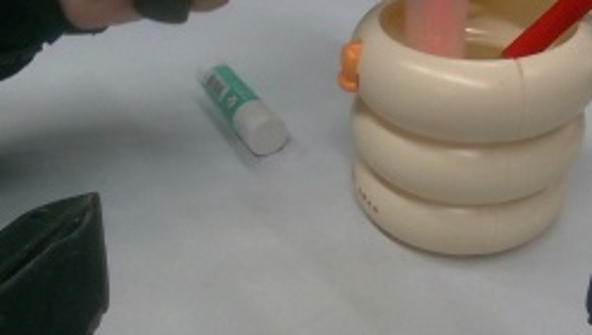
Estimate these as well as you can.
Work out how far the small orange knob at [350, 65] is from the camera's viewpoint. Give it in centimeters. A rough figure will do. Spell it out. twenty-one centimetres
Camera distance of the holder at [474, 129], in centimeters? A rough figure will do. Spell it out. nineteen centimetres
How far away from the viewer does the red pen at [562, 15] sit, in centimeters? A rough figure will do. Spell it out. twenty centimetres
What's the difference between how far the spot at [281, 27] is and how far the spot at [227, 117] is from the camera, in centimeters? A rough figure will do. Spell it out. thirteen centimetres
Give me the range from the camera to the spot at [471, 184]. Give it in centimeters. A rough figure will do. Spell it out. twenty centimetres
